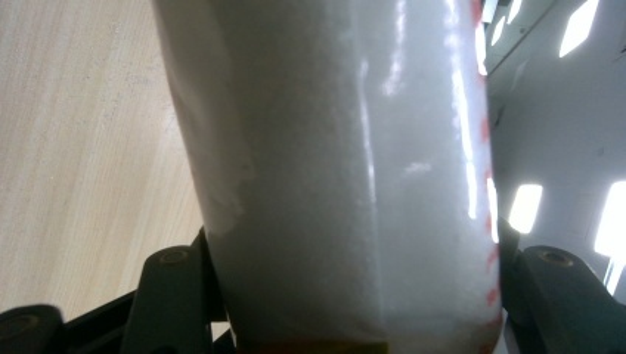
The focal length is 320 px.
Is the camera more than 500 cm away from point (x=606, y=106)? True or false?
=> False
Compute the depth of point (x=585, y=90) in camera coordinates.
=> About 91.3 in from the camera.
